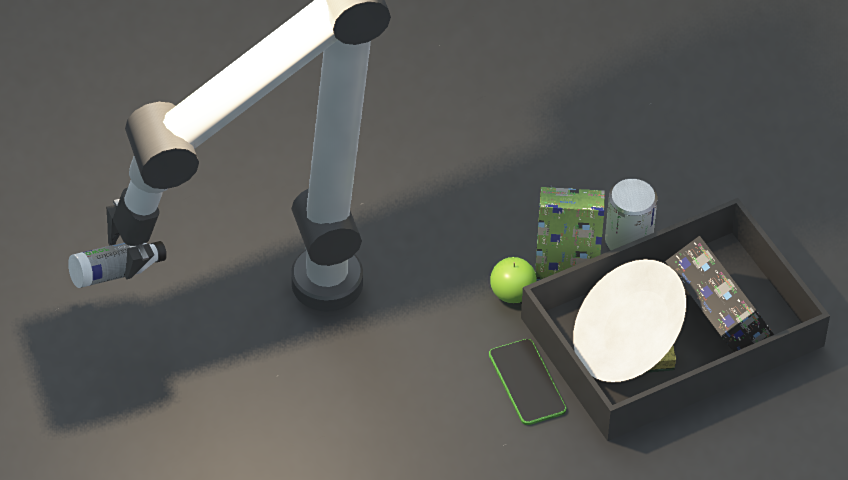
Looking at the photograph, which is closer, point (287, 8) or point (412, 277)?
point (412, 277)

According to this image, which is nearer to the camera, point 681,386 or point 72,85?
point 681,386

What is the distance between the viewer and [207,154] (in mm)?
5014

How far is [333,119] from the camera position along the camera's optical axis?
4521 mm

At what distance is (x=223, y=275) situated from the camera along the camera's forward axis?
4860 mm

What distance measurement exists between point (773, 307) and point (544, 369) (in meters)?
0.374

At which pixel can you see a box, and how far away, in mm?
(718, 296), 4709 mm

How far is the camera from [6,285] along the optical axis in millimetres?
4841

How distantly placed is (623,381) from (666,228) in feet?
0.848

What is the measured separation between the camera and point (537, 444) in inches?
183.72

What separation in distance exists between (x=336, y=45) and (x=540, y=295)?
0.592m

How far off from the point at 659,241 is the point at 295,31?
2.527ft

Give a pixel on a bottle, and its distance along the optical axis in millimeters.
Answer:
(107,263), 4618 millimeters

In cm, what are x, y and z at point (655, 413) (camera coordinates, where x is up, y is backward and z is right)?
(-25.6, -468.3, 34.2)

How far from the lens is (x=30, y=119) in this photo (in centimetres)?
505.5

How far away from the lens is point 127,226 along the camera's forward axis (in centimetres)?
454.9

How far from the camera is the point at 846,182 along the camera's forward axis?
4.997 meters

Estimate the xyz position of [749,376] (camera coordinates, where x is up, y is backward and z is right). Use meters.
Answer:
(-0.204, -4.743, 0.487)

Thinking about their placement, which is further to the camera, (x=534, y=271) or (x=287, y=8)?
(x=287, y=8)
